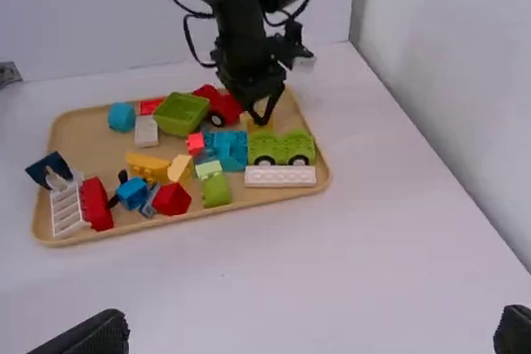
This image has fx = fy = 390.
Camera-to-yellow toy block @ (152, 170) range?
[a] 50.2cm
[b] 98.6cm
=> [a] 50.2cm
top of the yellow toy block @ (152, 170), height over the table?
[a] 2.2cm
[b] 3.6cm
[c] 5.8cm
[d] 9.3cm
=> [b] 3.6cm
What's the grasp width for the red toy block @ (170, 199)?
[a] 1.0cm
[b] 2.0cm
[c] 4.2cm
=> [c] 4.2cm
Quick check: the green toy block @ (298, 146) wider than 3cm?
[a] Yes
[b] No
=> [a] Yes
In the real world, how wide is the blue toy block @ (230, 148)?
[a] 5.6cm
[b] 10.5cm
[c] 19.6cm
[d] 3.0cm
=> [a] 5.6cm
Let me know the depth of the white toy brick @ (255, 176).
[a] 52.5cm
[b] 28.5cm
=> [a] 52.5cm
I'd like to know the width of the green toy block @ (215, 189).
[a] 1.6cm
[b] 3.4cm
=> [b] 3.4cm
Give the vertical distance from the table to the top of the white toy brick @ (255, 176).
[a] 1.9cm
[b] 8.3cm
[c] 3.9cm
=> [a] 1.9cm
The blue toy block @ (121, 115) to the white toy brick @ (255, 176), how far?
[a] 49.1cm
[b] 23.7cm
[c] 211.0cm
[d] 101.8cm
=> [b] 23.7cm
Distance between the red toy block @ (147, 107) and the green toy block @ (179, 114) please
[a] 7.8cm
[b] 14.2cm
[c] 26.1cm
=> [a] 7.8cm
